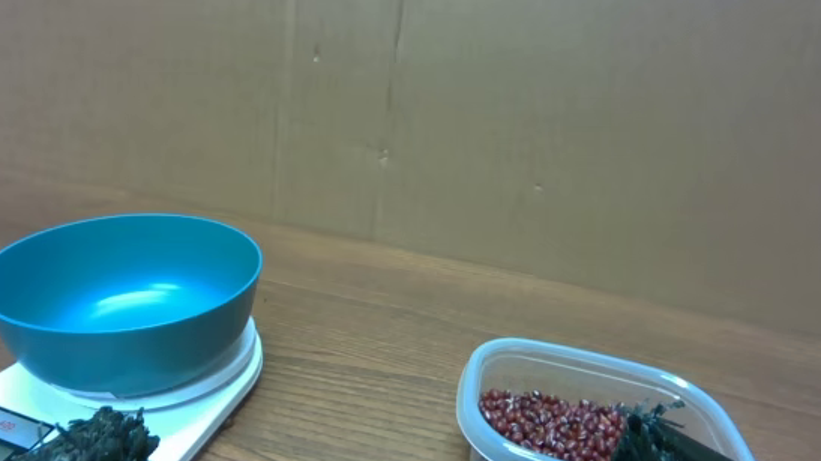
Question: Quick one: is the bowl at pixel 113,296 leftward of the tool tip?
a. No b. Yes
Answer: b

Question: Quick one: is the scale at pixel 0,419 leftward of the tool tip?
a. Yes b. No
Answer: a

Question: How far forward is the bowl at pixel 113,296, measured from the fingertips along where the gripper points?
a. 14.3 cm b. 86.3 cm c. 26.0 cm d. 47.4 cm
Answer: c

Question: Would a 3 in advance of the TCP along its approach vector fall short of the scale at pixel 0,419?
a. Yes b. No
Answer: a

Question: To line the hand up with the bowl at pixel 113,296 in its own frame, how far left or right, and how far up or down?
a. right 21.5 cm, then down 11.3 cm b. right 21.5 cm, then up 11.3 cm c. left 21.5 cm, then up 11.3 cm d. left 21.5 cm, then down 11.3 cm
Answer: d

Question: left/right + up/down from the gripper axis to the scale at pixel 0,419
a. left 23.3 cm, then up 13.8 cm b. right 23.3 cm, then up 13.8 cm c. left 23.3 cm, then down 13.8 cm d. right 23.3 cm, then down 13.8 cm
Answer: c

